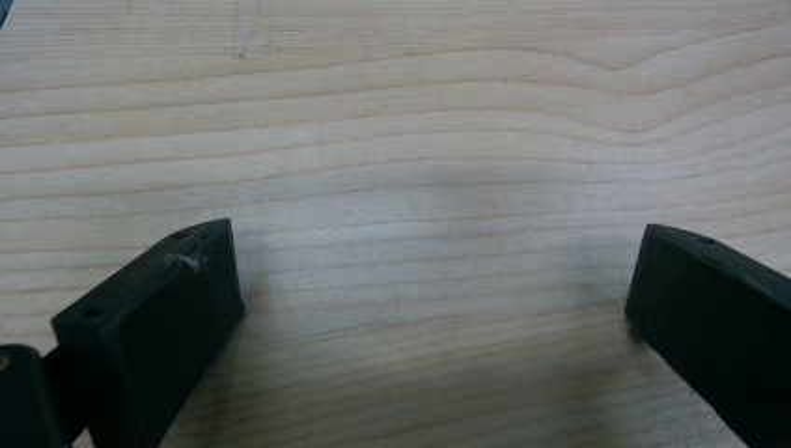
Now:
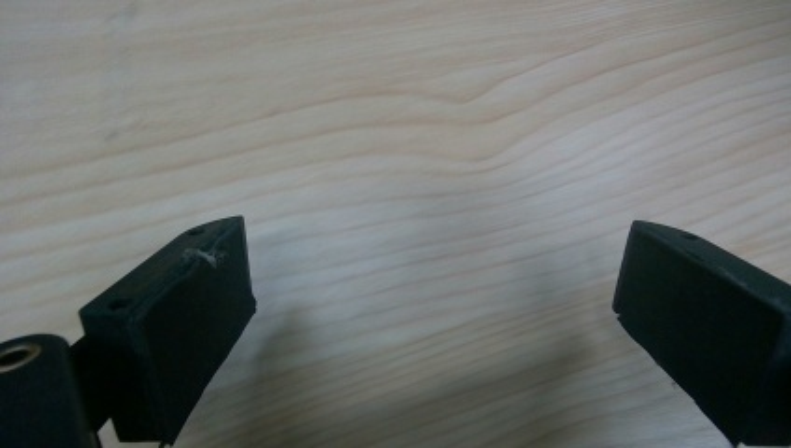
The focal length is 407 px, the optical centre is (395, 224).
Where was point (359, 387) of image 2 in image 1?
[494, 349]
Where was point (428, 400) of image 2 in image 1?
[569, 375]
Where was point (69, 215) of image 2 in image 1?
[194, 129]
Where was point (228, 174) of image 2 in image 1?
[358, 110]
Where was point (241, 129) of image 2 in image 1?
[373, 67]
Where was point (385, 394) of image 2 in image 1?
[523, 361]
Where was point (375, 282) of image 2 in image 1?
[514, 243]
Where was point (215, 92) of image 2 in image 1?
[346, 26]
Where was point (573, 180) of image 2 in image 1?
[734, 168]
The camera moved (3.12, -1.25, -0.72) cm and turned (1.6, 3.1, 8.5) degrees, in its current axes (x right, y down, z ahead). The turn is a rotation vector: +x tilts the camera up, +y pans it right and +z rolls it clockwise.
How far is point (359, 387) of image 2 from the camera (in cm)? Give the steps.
In image 1: (494, 349)
Lens distortion: small
With the camera's turn undone = (494, 349) rotated by (-1.6, -3.1, -8.5) degrees = (490, 345)
Parallax in x = 490 − 359 = 131 px
Pixels from centre = 490 − 395 = 95 px
Depth = (focal length × move right − pixels from centre × move ahead) / parallax = (407 × 3.12 − 95 × (-0.72)) / 131 = (1269.84 − (-68.4)) / 131 = 1338.24 / 131 = 10.2 cm
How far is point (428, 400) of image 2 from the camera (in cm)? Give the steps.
In image 1: (569, 375)
Lens distortion: small
With the camera's turn undone = (569, 375) rotated by (-1.6, -3.1, -8.5) degrees = (566, 359)
Parallax in x = 566 − 428 = 138 px
Pixels from centre = 566 − 395 = 171 px
Depth = (focal length × move right − pixels from centre × move ahead) / parallax = (407 × 3.12 − 171 × (-0.72)) / 138 = (1269.84 − (-123.12)) / 138 = 1392.96 / 138 = 10.1 cm
